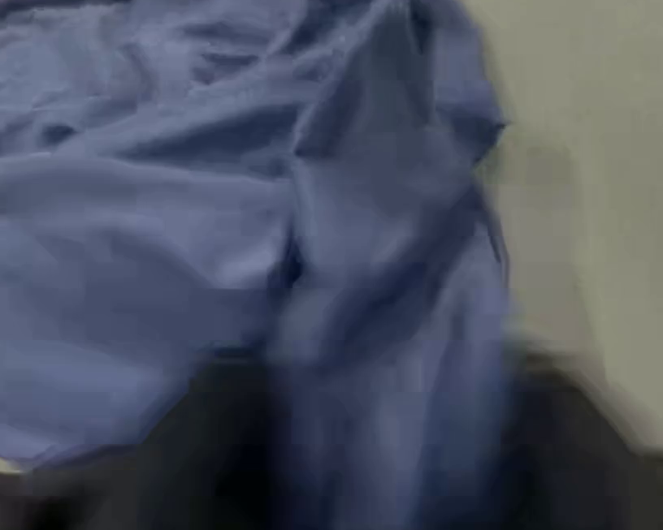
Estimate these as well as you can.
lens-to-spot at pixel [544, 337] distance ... 12 cm.
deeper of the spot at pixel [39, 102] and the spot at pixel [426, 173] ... The spot at pixel [39, 102].
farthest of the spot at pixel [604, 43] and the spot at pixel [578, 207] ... The spot at pixel [604, 43].
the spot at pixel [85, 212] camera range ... 13 cm.
